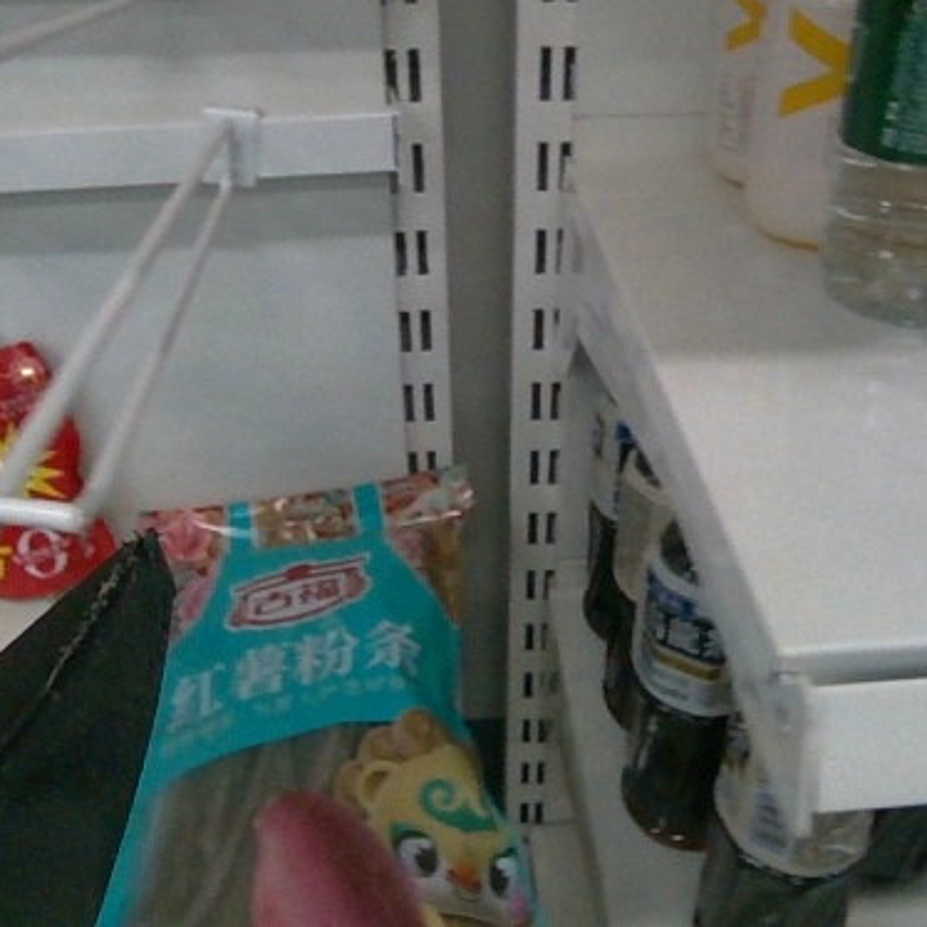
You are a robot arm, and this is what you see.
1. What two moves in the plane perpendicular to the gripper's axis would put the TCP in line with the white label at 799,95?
right 11.4 cm / down 3.8 cm
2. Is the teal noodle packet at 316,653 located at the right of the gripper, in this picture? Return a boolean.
false
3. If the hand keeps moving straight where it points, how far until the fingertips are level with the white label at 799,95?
30.7 cm
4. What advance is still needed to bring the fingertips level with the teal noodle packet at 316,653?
26.6 cm
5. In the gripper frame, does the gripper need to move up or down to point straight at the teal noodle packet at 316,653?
down
